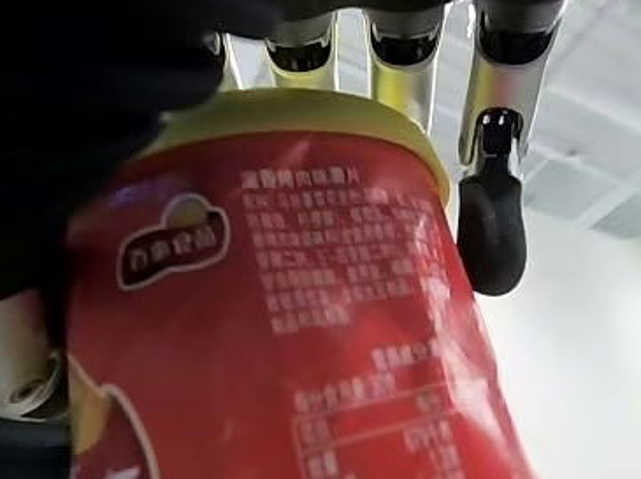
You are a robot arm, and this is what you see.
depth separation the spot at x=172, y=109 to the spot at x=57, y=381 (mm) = 30
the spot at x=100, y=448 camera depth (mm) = 84
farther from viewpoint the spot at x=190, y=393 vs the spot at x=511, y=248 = spot at x=511, y=248
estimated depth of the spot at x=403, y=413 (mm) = 86
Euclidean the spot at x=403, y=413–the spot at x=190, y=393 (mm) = 32
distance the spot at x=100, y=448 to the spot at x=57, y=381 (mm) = 19
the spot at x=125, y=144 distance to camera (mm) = 64
